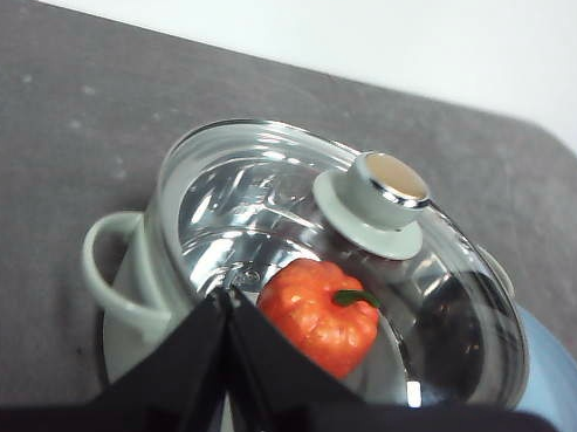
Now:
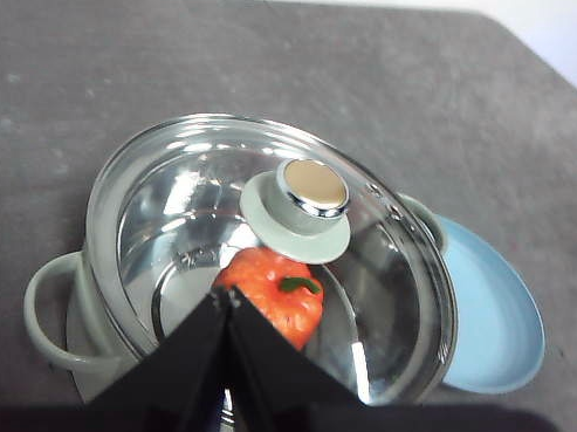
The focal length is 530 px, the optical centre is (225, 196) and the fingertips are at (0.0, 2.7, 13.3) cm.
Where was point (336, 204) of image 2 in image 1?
[416, 197]
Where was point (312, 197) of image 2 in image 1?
[393, 186]
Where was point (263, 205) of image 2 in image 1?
[338, 197]
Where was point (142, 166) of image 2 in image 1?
[212, 157]
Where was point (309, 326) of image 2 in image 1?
[362, 343]
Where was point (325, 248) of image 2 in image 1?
[396, 246]
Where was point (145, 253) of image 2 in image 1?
[202, 249]
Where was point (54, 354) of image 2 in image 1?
[106, 294]
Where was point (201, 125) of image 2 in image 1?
[276, 135]
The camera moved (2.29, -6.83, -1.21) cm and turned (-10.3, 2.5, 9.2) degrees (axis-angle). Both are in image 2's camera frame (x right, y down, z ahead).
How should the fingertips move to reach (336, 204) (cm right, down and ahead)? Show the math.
Same point in image 1: (416, 197)
Lens distortion: small
Without the rotation = (416, 197) rotated by (10.3, -2.5, -9.2) degrees = (384, 73)
Shift in y = 73 - 204 = -131 px
Pixels from centre = 73 - 196 = -123 px
Depth = (focal length * move down - pixels from centre * move ahead) / shift = (530 * (-6.83) - (-123) * (-1.21)) / (-131) = (-3619.9 - 148.83) / (-131) = -3768.73 / (-131) = 28.8 cm
Right of the camera = (x - centre x) * depth / focal length = (336 - 225) * 28.8 / 530 = 6.0 cm
Down from the camera = (y - centre y) * depth / focal length = (204 - 196) * 28.8 / 530 = 0.4 cm
From the fingertips = (right, down, depth) - fingertips = (6.0, 0.4, 28.8) - (0.0, 2.7, 13.3) = (6.0, -2.3, 15.5) cm
Between the fingers? no
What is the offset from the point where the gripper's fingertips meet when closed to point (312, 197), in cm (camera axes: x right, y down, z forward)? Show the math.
Same point in image 1: (393, 186)
Lens distortion: small
Without the rotation = (393, 186) rotated by (10.3, -2.5, -9.2) degrees = (360, 65)
Shift in y = 65 - 197 = -132 px
Pixels from centre = 65 - 196 = -131 px
Depth = (focal length * move down - pixels from centre * move ahead) / shift = (530 * (-6.83) - (-131) * (-1.21)) / (-132) = (-3619.9 - 158.51) / (-132) = -3778.41 / (-132) = 28.6 cm
Right of the camera = (x - centre x) * depth / focal length = (312 - 225) * 28.6 / 530 = 4.7 cm
Down from the camera = (y - centre y) * depth / focal length = (197 - 196) * 28.6 / 530 = 0.1 cm
From the fingertips = (right, down, depth) - fingertips = (4.7, 0.1, 28.6) - (0.0, 2.7, 13.3) = (4.7, -2.6, 15.3) cm
Between the fingers? no
